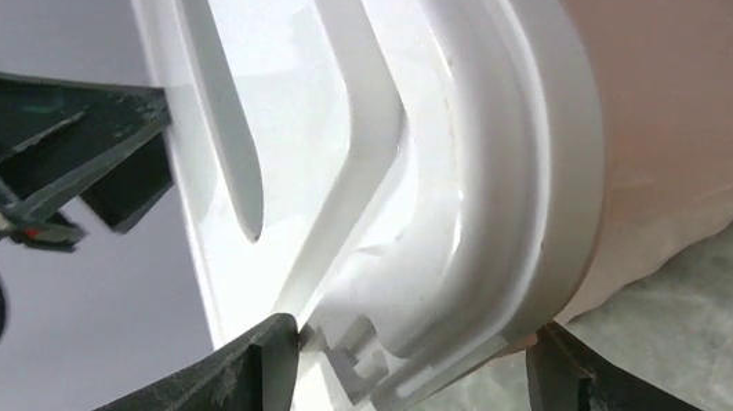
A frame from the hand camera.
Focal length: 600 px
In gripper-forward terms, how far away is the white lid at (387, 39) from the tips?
0.6 cm

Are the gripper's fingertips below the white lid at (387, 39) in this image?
yes

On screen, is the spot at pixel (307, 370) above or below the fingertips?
below

